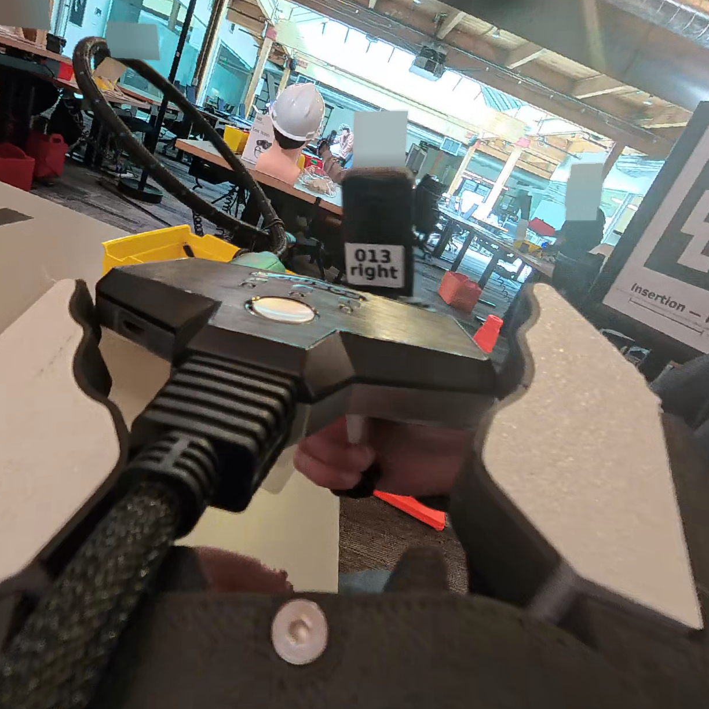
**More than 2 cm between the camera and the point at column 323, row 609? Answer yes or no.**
yes

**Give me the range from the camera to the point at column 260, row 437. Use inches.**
About 3.0 in.

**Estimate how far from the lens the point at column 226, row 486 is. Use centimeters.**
7.6 cm, roughly.

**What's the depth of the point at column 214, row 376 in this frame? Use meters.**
It's about 0.082 m away.

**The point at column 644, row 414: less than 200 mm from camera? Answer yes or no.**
yes

